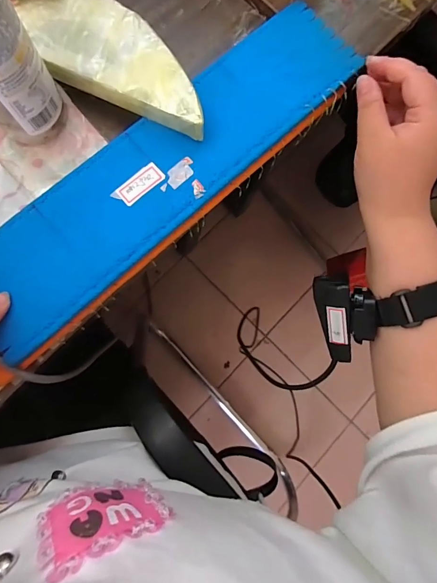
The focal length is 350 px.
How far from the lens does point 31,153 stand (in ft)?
0.879

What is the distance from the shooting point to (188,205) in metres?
0.252

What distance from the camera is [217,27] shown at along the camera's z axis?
0.947ft

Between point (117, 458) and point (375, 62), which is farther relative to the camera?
point (117, 458)

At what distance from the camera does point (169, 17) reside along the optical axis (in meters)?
0.285

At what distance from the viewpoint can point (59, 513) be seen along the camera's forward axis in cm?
20.6

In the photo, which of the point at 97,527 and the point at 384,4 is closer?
the point at 97,527

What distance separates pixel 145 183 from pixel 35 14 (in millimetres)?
156

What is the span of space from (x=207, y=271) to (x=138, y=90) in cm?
98.3

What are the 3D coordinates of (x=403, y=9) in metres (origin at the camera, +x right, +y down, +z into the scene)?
(0.164, -0.251, 0.293)

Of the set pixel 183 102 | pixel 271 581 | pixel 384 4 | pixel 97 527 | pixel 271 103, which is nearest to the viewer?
pixel 271 581

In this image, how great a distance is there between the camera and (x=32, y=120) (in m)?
0.236

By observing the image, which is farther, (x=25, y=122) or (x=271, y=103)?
(x=271, y=103)

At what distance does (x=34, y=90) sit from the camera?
21.7 centimetres

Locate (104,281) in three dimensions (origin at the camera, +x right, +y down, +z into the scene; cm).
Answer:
(-7.9, -0.9, 24.3)

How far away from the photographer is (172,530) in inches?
6.99

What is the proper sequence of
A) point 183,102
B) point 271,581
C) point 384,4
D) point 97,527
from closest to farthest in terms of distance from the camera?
point 271,581 < point 97,527 < point 183,102 < point 384,4

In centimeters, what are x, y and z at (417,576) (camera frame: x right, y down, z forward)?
(9.1, 12.9, 18.0)

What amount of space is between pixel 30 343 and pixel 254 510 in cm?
17.3

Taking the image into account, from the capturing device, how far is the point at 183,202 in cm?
25.2

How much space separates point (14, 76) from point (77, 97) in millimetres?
82

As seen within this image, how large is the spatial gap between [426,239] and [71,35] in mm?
307

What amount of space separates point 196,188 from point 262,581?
8.57 inches
